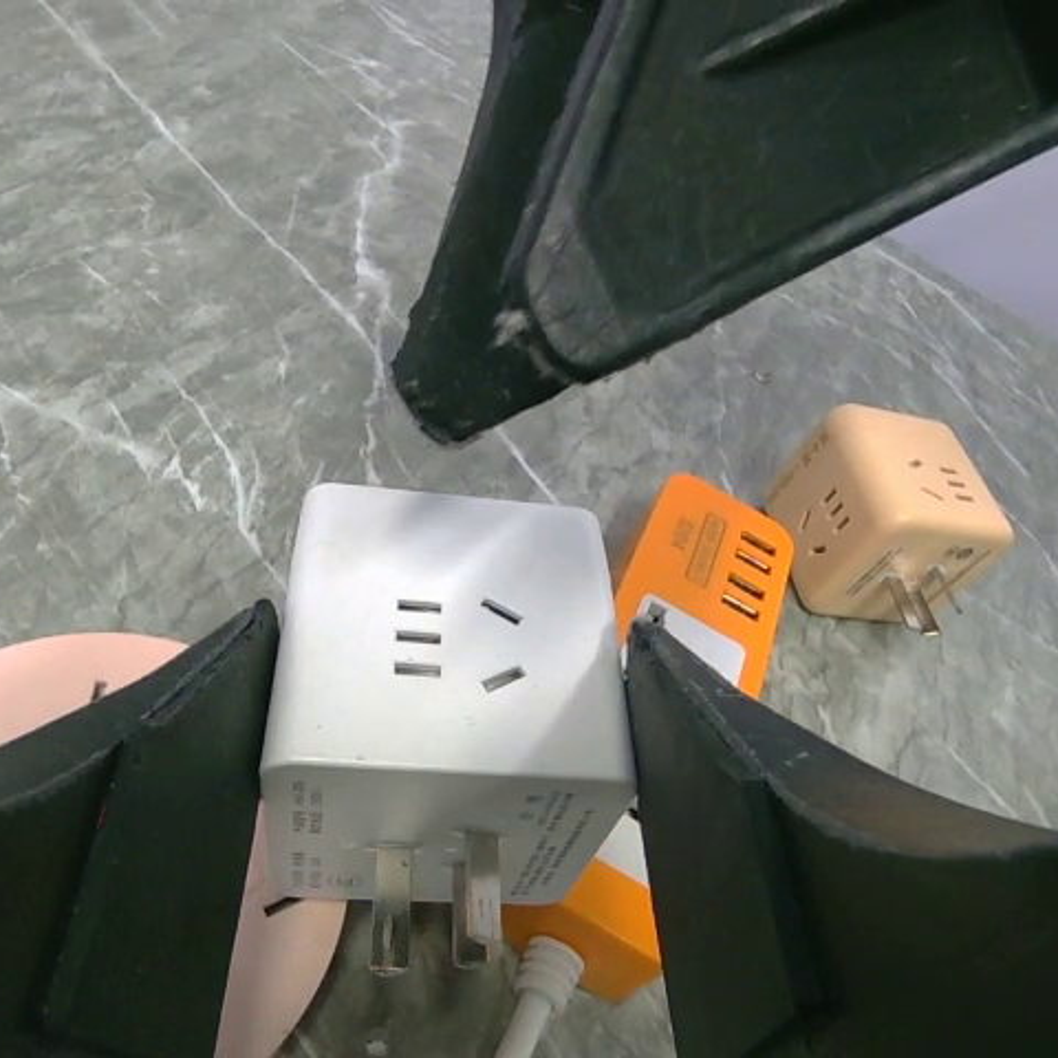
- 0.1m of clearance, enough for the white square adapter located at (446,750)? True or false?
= true
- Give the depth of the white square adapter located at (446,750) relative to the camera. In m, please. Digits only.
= 0.129
